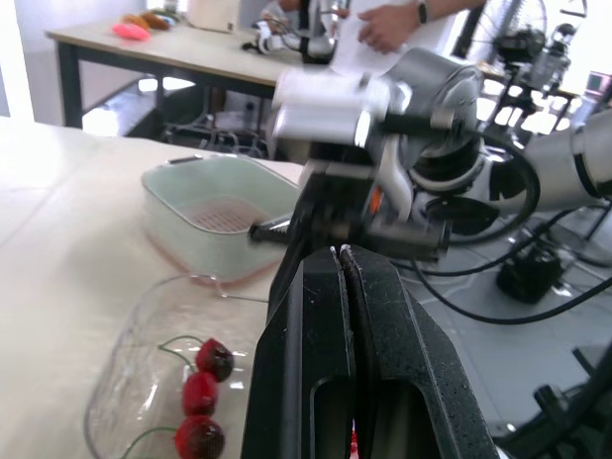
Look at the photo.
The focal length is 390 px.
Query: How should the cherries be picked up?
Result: Grip one gently by its sides or lift it by its stem, so that it isn't squashed.
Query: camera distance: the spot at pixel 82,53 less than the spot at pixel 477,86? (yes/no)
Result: No
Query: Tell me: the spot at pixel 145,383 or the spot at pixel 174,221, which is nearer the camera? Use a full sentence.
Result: Comparing the spot at pixel 145,383 and the spot at pixel 174,221, the smaller distance from the camera belongs to the spot at pixel 145,383.
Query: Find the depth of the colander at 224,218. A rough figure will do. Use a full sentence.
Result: Along the camera's viewing axis, the colander at 224,218 is 47cm out.
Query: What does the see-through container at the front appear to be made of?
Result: Clear plastic
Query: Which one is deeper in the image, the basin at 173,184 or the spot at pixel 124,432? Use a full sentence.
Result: Of the spot at pixel 124,432 and the basin at 173,184, the one sitting further away is the basin at 173,184.
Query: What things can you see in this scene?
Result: Cherries, containers, robot arm, grippers, tables, cables, a person
